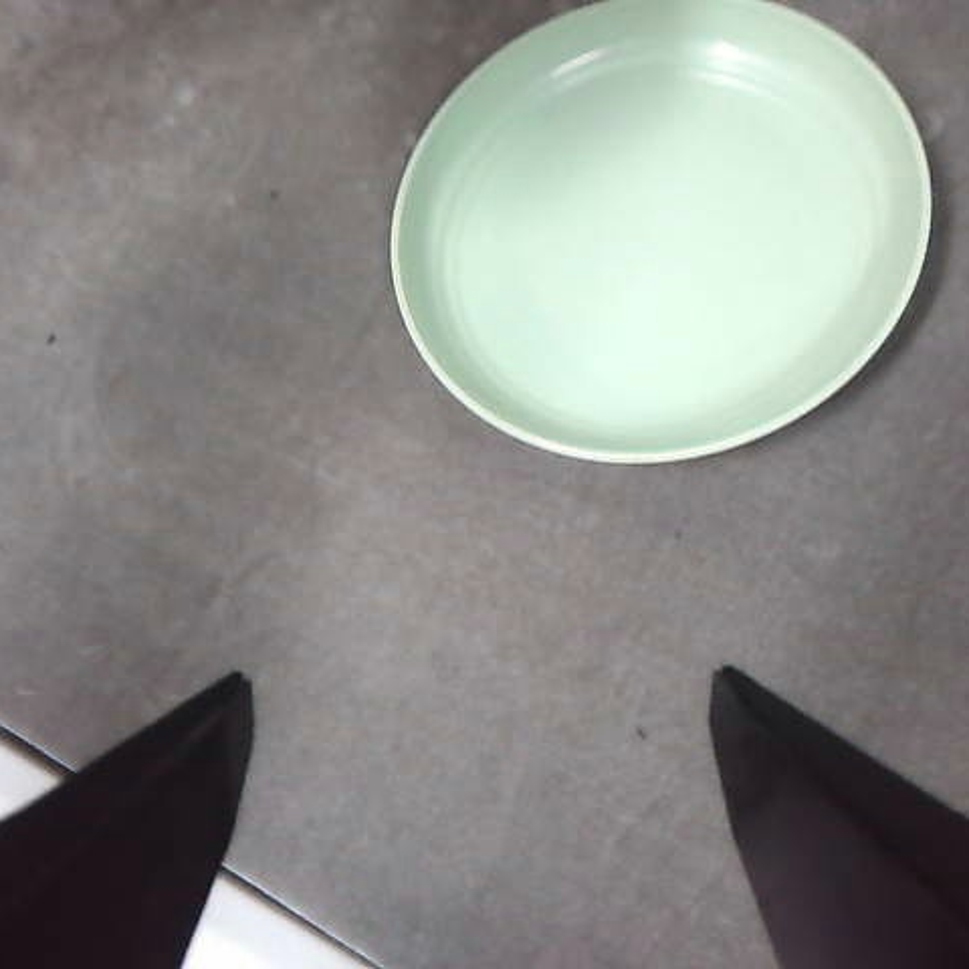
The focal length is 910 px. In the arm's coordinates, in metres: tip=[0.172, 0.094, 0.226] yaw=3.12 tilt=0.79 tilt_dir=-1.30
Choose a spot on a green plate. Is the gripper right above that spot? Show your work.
Green plate: pixel (663, 210)
Going straight down, the gripper lands at: (642, 787)
Error right in the image ≈ 0.021 m
Error up in the image ≈ 0.222 m
Image right, in the arm's axes = (cos(yaw), sin(yaw)) = (cos(3.12), sin(3.12)) = (-1.000, 0.022)
Image up, in the arm's axes = (-sin(yaw), cos(yaw)) = (-0.022, -1.000)
Move = error right · image right + error up · image up = 0.021 · (-1.000, 0.022) + 0.222 · (-0.022, -1.000) = (-0.026, -0.222) m
Goal = tip + move = (0.172, 0.094) + (-0.026, -0.222) = (0.146, -0.128) m
Distance to move = √((-0.026)² + (-0.222)²) = 0.224 m
Lined up (within 0.02 m)? 0.224 ≥ 0.02, so no
